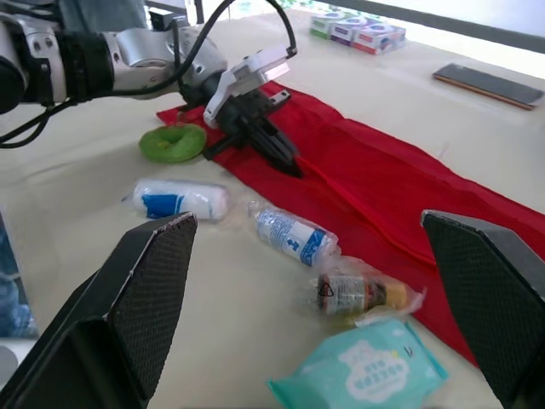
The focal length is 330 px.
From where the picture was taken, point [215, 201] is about 30 cm away.
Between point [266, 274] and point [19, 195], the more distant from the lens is point [19, 195].
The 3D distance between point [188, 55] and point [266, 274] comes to 23 cm.
